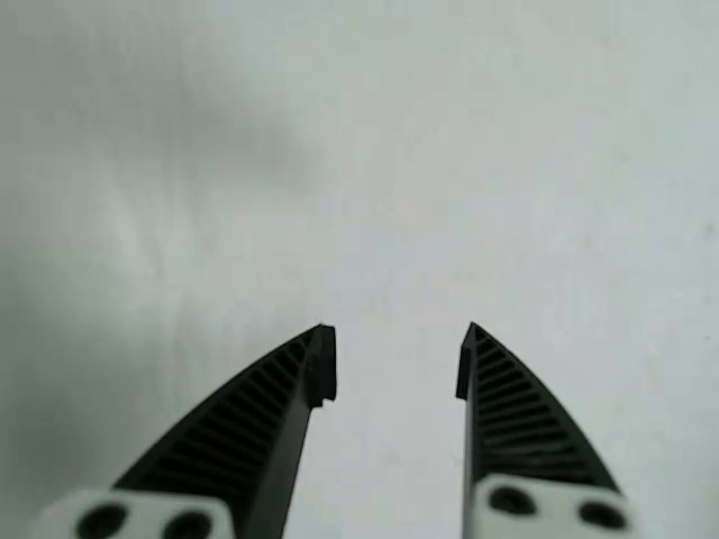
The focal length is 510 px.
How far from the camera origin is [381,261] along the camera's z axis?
18.7cm

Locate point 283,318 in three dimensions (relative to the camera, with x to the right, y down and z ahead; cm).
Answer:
(-2.9, 1.9, 19.6)

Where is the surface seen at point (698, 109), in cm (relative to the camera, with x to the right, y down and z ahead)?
(11.2, -5.3, 16.7)

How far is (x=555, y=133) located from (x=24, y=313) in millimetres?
206

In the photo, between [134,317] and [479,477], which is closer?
[479,477]

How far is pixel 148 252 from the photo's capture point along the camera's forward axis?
0.186 metres

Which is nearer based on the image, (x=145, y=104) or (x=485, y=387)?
(x=485, y=387)

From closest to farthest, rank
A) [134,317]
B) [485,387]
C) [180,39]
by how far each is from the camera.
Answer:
[485,387] → [180,39] → [134,317]

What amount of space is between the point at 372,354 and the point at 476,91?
0.341 feet

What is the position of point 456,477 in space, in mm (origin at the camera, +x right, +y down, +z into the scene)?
(43, 92, 225)

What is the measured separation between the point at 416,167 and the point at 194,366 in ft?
0.384

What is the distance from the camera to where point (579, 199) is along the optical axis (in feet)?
0.584

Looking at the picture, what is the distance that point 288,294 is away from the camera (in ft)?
0.631

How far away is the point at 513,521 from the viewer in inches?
2.77

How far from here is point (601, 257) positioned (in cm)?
18.6

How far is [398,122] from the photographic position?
16.9 centimetres

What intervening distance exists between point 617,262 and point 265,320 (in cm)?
13.3

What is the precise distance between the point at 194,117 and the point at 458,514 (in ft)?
0.659

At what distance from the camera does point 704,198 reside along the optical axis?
17.8cm

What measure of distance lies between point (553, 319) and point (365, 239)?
79 mm

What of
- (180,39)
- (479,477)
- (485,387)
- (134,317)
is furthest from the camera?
(134,317)

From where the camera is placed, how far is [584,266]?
0.187 metres

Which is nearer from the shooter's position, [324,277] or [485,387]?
[485,387]
